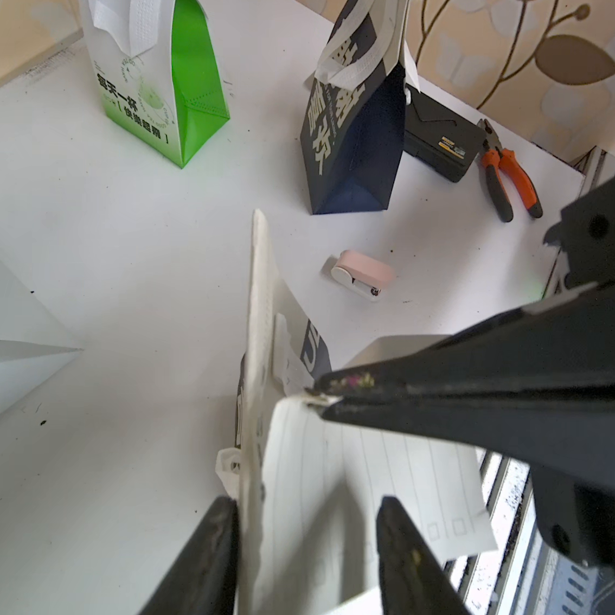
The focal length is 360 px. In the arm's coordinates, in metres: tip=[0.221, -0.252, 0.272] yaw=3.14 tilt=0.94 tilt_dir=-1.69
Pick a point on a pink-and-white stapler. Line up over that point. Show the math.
Pink-and-white stapler: pixel (361, 273)
Spot straight below the gripper: (307, 515)
Gap right in the image: about 0.090 m
Gap up in the image: about 0.207 m
Image right, in the arm's axes = (cos(yaw), sin(yaw)) = (cos(3.14), sin(3.14)) = (-1.000, 0.002)
Image up, in the arm's axes = (-sin(yaw), cos(yaw)) = (-0.002, -1.000)
Move = gap right * image right + gap up * image up = 0.090 * (-1.000, 0.002) + 0.207 * (-0.002, -1.000) = (-0.090, -0.207) m
Target = tip + move = (0.221, -0.252) + (-0.090, -0.207) = (0.131, -0.459) m
Length of the move = sqrt((-0.090)^2 + (-0.207)^2) = 0.226 m
Lined up to begin with (within 0.02 m)? 0.226 >= 0.02, so no
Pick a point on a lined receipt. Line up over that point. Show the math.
Lined receipt: pixel (382, 480)
Spot straight below the gripper: (307, 515)
Gap right in the image: about 0.028 m
Gap up in the image: about 0.009 m
Image right, in the arm's axes = (cos(yaw), sin(yaw)) = (cos(3.14), sin(3.14)) = (-1.000, 0.002)
Image up, in the arm's axes = (-sin(yaw), cos(yaw)) = (-0.002, -1.000)
Move = gap right * image right + gap up * image up = 0.028 * (-1.000, 0.002) + 0.009 * (-0.002, -1.000) = (-0.028, -0.009) m
Target = tip + move = (0.221, -0.252) + (-0.028, -0.009) = (0.193, -0.261) m
Length of the move = sqrt((-0.028)^2 + (-0.009)^2) = 0.029 m
Lined up to begin with (within 0.02 m)? 0.029 >= 0.02, so no
